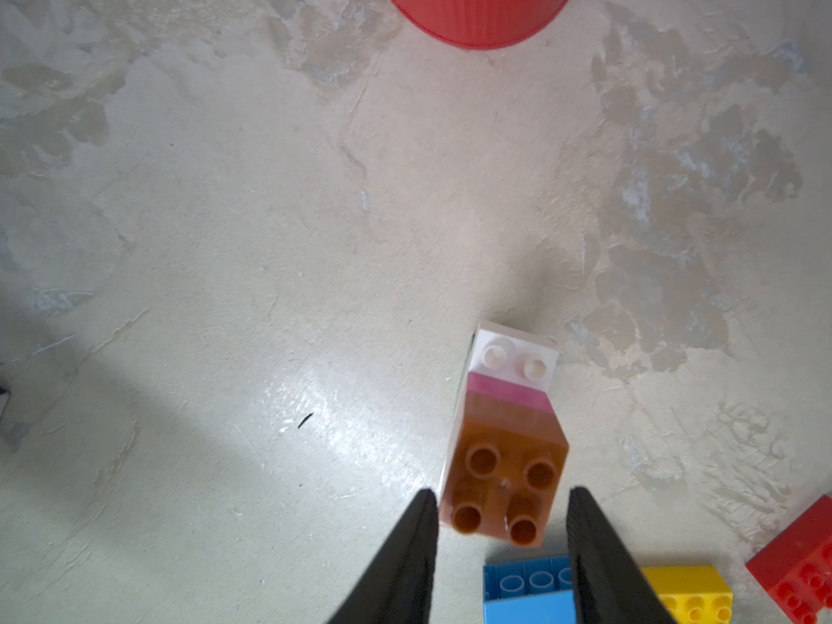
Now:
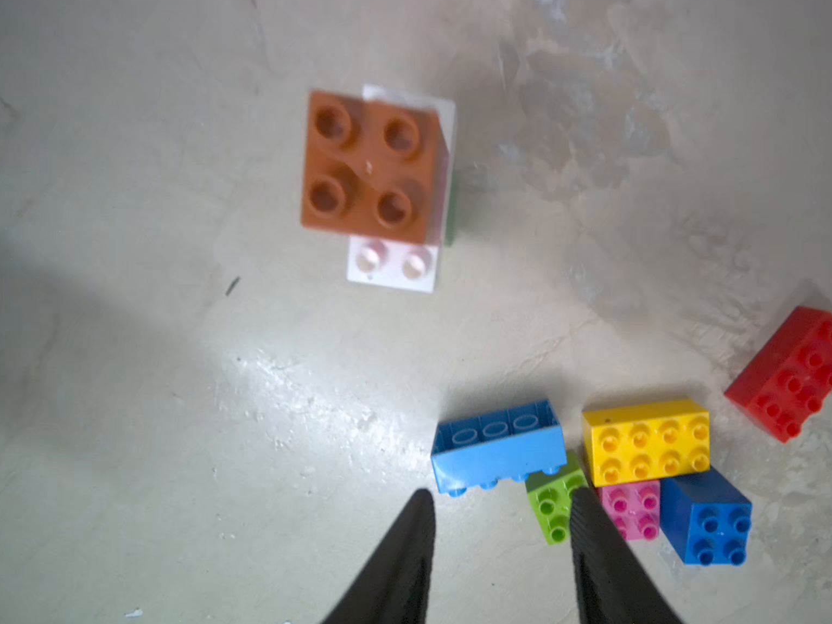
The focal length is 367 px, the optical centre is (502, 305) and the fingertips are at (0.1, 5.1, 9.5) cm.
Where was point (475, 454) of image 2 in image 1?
[524, 606]
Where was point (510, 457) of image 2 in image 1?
[556, 614]
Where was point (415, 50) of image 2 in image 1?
[506, 232]
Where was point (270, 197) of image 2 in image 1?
[352, 344]
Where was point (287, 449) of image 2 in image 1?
[333, 570]
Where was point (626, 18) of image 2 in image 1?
[704, 226]
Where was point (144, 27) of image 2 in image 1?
[260, 184]
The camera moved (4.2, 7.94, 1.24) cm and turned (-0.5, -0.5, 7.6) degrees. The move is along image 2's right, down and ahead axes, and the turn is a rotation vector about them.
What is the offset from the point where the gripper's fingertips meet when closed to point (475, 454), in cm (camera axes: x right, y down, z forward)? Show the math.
Match in image 1: (524, 606)
Lens distortion: small
With the camera's turn undone = (524, 606) rotated by (0.5, 0.5, -7.6) degrees = (566, 595)
Shift in y = 595 - 454 = 141 px
Pixels from centre = 595 - 305 = 290 px
Depth = (focal length * move down - pixels from centre * move ahead) / shift = (367 * 7.94 - 290 * 1.24) / 141 = (2913.98 - 359.6) / 141 = 2554.38 / 141 = 18.1 cm
Right of the camera: about -1.3 cm
Down from the camera: about 6.8 cm
Offset = (right, down, depth) - fingertips = (-1.3, 6.8, 18.1) - (0.1, 5.1, 9.5) = (-1.4, 1.7, 8.6) cm
Between the fingers? no
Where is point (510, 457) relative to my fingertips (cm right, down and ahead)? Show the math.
Match in image 1: (556, 614)
Lens distortion: small
With the camera's turn undone = (556, 614) rotated by (0.5, 0.5, -7.6) degrees = (599, 599)
Shift in y = 599 - 457 = 142 px
Pixels from centre = 599 - 305 = 294 px
Depth = (focal length * move down - pixels from centre * move ahead) / shift = (367 * 7.94 - 294 * 1.24) / 142 = (2913.98 - 364.56) / 142 = 2549.42 / 142 = 18.0 cm
Right of the camera: about 0.4 cm
Down from the camera: about 6.9 cm
Offset = (right, down, depth) - fingertips = (0.4, 6.9, 18.0) - (0.1, 5.1, 9.5) = (0.3, 1.8, 8.5) cm
Between the fingers? no
